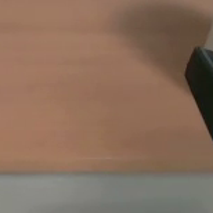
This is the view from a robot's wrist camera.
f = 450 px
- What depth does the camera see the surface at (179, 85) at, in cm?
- 50.6 centimetres
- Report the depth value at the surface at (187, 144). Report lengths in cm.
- 43.1 centimetres
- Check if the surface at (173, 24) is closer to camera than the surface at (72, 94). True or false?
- false
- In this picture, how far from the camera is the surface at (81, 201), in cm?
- 45.0 centimetres
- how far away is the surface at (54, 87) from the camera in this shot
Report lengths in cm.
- 47.2 centimetres
